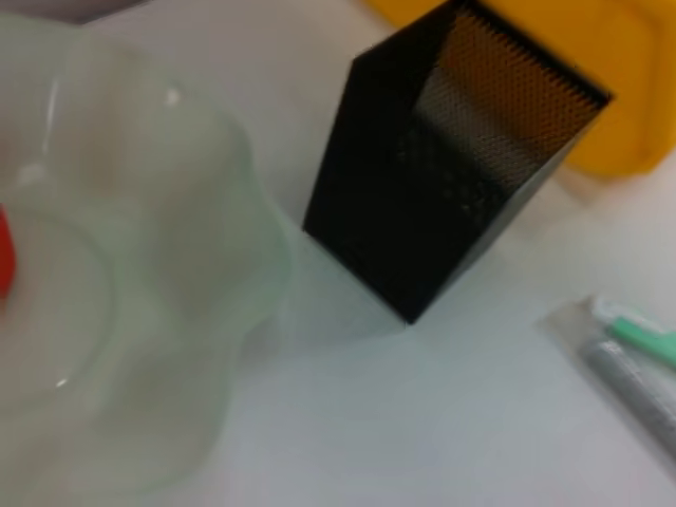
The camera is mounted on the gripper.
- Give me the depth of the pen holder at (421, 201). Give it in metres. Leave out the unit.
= 0.251
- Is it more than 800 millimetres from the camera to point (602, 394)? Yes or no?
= no
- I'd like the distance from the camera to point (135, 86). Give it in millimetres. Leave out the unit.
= 302
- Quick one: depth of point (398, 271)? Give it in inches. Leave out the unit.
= 11.4
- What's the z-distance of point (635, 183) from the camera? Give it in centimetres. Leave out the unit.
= 40.2
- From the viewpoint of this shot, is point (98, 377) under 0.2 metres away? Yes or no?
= no
